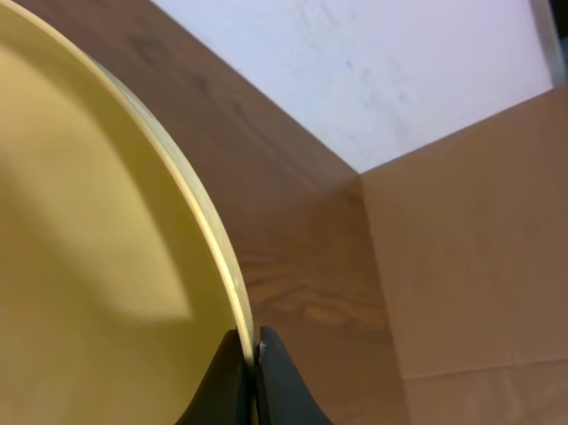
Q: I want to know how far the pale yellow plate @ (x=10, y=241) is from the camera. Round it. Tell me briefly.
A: From where the picture was taken, the pale yellow plate @ (x=10, y=241) is about 11 cm away.
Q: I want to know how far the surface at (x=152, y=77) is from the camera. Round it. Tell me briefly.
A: From where the picture was taken, the surface at (x=152, y=77) is about 45 cm away.
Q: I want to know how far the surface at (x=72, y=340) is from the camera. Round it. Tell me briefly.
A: From where the picture was taken, the surface at (x=72, y=340) is about 12 cm away.
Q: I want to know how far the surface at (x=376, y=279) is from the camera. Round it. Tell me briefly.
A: From where the picture was taken, the surface at (x=376, y=279) is about 76 cm away.
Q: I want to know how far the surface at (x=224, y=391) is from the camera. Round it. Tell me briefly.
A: From where the picture was taken, the surface at (x=224, y=391) is about 6 cm away.
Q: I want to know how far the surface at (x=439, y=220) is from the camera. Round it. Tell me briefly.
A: From where the picture was taken, the surface at (x=439, y=220) is about 72 cm away.
